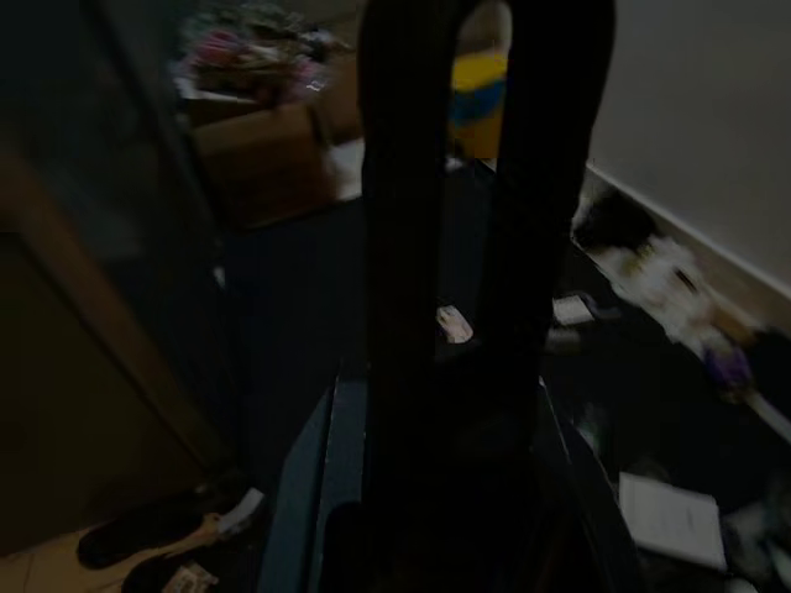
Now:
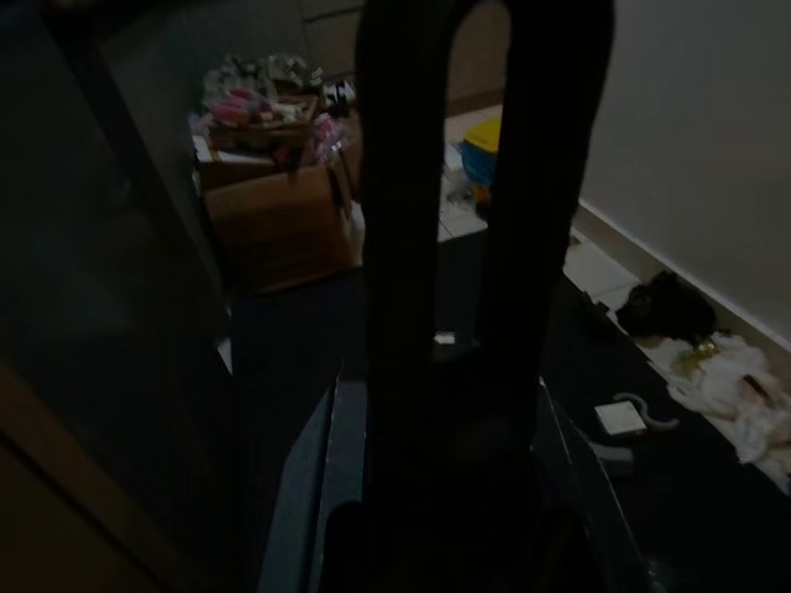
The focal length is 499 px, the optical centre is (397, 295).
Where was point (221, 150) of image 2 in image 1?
[205, 89]
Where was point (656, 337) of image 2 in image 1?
[603, 246]
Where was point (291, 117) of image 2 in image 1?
[269, 58]
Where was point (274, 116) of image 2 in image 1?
[254, 57]
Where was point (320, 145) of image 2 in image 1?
[298, 84]
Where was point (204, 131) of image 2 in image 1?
[186, 72]
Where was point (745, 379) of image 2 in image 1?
[674, 271]
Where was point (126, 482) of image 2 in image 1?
[153, 339]
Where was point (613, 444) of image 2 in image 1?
[563, 329]
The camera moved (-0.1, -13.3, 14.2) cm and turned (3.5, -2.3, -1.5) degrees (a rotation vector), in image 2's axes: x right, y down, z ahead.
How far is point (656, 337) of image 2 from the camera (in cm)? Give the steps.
Same point in image 1: (603, 246)
Lens distortion: small
Corrected for the turn = (603, 246) rotated by (-3.5, 2.3, 1.5) degrees = (627, 282)
Parallax in y = 282 - 337 = -55 px
Pixels from centre = 282 - 295 = -13 px
Depth = (focal length · move down - pixels from centre · move ahead) / parallax = (499 · (-13.3) - (-13) · 14.2) / (-55) = (-6636.7 - (-184.6)) / (-55) = -6452.1 / (-55) = 117.3 cm
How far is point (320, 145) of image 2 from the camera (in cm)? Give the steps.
Same point in image 1: (298, 84)
Lens distortion: small
Corrected for the turn = (298, 84) rotated by (-3.5, 2.3, 1.5) degrees = (326, 118)
Parallax in y = 118 - 145 = -27 px
Pixels from centre = 118 - 295 = -177 px
Depth = (focal length · move down - pixels from centre · move ahead) / parallax = (499 · (-13.3) - (-177) · 14.2) / (-27) = (-6636.7 - (-2513.4)) / (-27) = -4123.3 / (-27) = 152.7 cm
